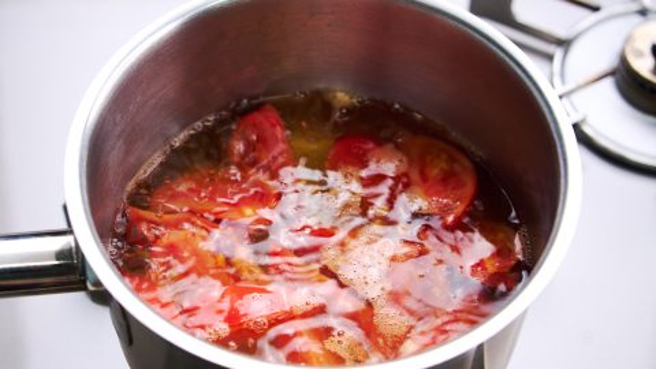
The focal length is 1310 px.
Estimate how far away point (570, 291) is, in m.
0.56
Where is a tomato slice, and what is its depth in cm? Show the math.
Position in the image: (213, 194)
Endpoints: (152, 194), (278, 194)
Apparent size = 278 - 152 = 126 px
True size: about 5.0 cm
Depth = focal length * true size / apparent size = 1310 * 5.0 / 126 = 52.0 cm
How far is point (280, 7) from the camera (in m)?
0.54
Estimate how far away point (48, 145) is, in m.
0.60
